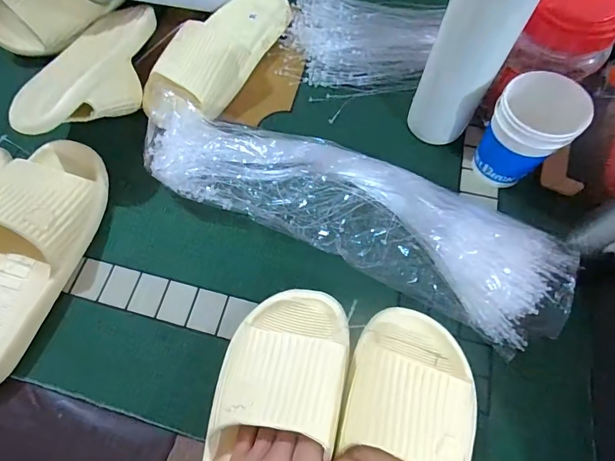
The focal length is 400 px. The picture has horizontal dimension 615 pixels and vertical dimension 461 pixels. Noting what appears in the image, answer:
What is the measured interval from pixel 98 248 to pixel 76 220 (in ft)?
0.12

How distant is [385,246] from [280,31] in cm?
32.0

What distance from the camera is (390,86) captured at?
0.52m

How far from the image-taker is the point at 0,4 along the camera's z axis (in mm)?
476

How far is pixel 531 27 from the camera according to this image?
0.38 meters

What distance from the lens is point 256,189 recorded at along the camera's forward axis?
0.41 m

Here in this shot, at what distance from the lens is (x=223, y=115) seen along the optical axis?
47.9 centimetres

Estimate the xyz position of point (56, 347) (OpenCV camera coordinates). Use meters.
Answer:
(-0.234, 0.109, 0.358)

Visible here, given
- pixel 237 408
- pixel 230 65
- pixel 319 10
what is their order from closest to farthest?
pixel 237 408 → pixel 230 65 → pixel 319 10

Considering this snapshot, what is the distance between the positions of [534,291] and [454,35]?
0.764ft

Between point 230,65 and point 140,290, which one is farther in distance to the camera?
point 230,65

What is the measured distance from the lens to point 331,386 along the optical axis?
30.5cm

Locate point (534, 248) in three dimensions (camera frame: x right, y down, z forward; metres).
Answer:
(0.205, 0.016, 0.381)

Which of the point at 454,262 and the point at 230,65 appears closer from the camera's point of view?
the point at 454,262

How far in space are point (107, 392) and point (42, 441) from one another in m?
0.07

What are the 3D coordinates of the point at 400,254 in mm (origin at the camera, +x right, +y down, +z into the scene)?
(89, 23, 398)

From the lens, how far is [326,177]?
0.42 metres

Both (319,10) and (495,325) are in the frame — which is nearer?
(495,325)

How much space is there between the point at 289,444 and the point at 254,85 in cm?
40.3

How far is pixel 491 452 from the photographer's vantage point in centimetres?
34.2

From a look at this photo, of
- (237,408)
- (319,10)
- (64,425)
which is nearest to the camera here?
(237,408)

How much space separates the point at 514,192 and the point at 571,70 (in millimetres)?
125

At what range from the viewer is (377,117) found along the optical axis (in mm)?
487
